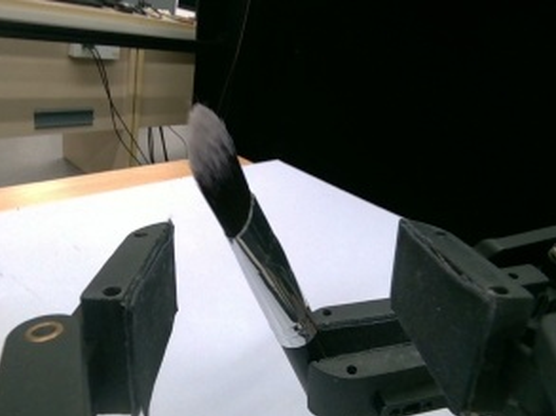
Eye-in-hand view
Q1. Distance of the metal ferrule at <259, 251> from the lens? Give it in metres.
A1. 0.093 m.

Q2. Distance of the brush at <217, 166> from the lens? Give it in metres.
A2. 0.083 m.

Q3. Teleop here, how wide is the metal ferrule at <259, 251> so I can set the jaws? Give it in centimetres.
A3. Probably around 1.0 cm.

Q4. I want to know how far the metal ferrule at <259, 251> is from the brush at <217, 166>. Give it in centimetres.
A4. My estimate is 2.2 cm.

